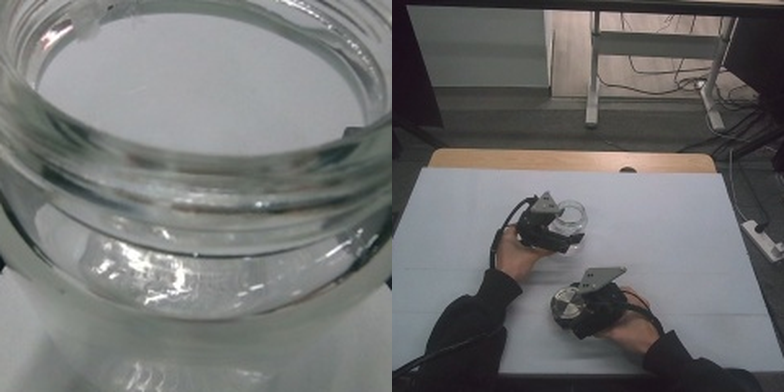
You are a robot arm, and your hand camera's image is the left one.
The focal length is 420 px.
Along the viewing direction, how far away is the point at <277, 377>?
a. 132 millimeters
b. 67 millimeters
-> a. 132 millimeters
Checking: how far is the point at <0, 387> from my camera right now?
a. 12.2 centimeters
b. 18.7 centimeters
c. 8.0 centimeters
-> a. 12.2 centimeters
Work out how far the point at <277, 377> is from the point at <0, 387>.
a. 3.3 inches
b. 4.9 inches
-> a. 3.3 inches
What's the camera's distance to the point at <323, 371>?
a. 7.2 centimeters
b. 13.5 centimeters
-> b. 13.5 centimeters
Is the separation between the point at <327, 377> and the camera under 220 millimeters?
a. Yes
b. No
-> a. Yes
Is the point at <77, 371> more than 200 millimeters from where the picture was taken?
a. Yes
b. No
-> b. No
